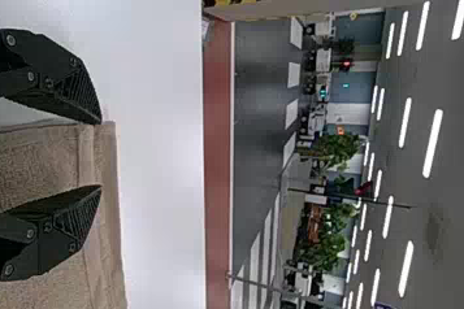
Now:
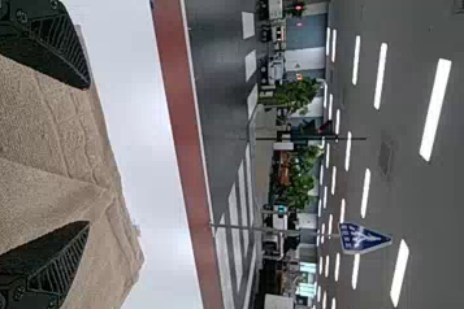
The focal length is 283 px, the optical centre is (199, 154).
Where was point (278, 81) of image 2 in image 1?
[318, 132]
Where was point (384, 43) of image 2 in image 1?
[439, 109]
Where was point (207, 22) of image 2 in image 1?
[253, 69]
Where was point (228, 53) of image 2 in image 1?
[270, 100]
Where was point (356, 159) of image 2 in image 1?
[397, 227]
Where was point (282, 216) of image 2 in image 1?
[306, 276]
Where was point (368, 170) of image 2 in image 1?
[411, 243]
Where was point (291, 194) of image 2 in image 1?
[319, 252]
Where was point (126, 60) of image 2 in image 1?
[164, 124]
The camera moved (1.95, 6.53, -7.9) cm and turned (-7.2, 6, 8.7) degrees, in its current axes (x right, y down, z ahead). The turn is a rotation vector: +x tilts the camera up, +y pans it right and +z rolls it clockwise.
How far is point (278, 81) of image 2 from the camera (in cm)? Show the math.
Same point in image 1: (318, 132)
Lens distortion: small
Without the rotation = (318, 132) rotated by (7.2, -6, -8.7) degrees = (279, 82)
Disparity in x = 279 - 278 = 1 px, too small to triangulate
Estimated depth ≈ 926.5 cm
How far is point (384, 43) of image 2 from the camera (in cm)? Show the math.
Same point in image 1: (439, 109)
Lens distortion: small
Without the rotation = (439, 109) rotated by (7.2, -6, -8.7) degrees = (388, 44)
Disparity in x = 388 - 384 = 4 px, too small to triangulate
Estimated depth ≈ 537.4 cm
